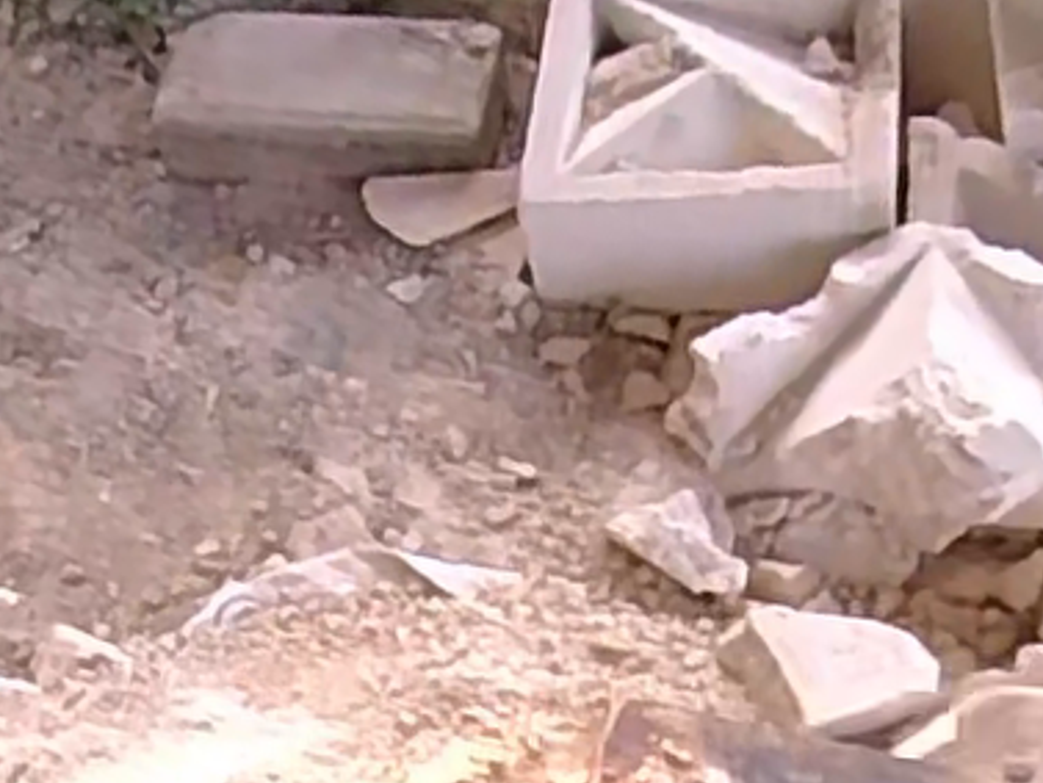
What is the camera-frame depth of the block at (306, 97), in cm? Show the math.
Edge pixels: (154, 95), (502, 95)
Actual size across the line of sight ~ 22.4 cm
Size in the image = 502 - 154 = 348 px
Focal length ~ 1620 px
Depth = focal length * actual size / size in the image = 1620 * 22.4 / 348 = 104.3 cm
